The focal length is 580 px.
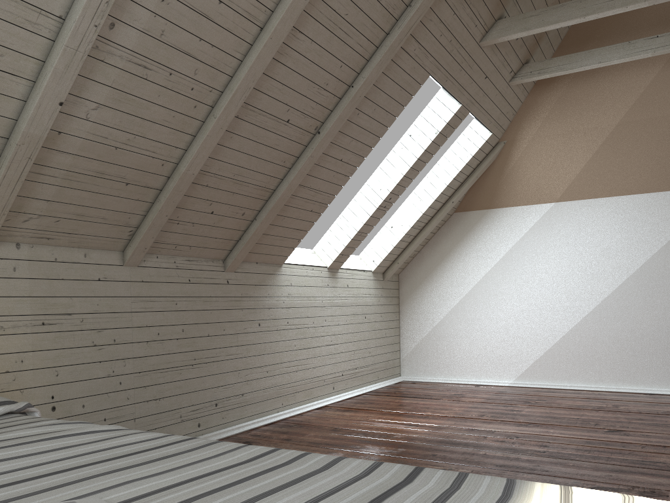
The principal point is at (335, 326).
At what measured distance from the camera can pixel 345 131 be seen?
2628mm

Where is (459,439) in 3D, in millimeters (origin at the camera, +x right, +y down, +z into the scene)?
(564, 513, 2606)

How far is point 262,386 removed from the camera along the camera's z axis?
3.05 metres

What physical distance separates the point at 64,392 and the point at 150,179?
82 cm

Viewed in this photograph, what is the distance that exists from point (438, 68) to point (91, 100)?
5.56 feet

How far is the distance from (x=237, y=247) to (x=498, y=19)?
1.65m

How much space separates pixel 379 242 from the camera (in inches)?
163

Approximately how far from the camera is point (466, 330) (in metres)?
4.35

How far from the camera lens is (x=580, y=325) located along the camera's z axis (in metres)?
3.95

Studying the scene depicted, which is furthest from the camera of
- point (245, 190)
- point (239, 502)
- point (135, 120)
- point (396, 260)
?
point (396, 260)

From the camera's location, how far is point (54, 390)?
2.02 metres

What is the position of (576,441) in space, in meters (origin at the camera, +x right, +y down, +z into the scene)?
(1.06, 0.50, 2.53)

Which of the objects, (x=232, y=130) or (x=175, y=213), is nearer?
(x=232, y=130)

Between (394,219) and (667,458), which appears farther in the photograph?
(394,219)

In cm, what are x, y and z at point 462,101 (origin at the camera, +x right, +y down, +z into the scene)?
(69, -122, 313)

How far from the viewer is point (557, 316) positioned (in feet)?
13.2

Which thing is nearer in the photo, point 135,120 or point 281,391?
point 135,120

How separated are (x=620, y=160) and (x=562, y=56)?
85 cm

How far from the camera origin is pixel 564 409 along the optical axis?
326cm

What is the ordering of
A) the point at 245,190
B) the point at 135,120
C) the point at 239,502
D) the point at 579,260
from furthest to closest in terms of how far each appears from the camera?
1. the point at 579,260
2. the point at 245,190
3. the point at 135,120
4. the point at 239,502

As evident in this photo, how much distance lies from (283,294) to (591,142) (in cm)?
219

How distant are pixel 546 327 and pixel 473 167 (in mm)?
1225

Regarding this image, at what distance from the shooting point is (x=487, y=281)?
4251 mm
